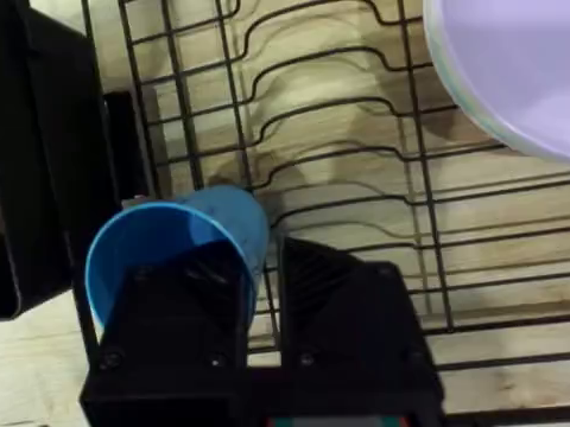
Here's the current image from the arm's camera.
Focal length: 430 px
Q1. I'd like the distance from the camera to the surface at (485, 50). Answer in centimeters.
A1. ~22.4 centimeters

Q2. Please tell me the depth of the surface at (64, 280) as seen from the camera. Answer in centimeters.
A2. ~21.0 centimeters

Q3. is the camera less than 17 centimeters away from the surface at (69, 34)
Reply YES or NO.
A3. NO

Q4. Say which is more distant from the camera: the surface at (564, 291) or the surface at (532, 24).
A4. the surface at (564, 291)

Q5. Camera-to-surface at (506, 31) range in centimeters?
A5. ~23.1 centimeters

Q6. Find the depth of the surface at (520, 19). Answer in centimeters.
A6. ~23.4 centimeters

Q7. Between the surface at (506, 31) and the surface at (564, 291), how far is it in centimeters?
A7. ~16.8 centimeters

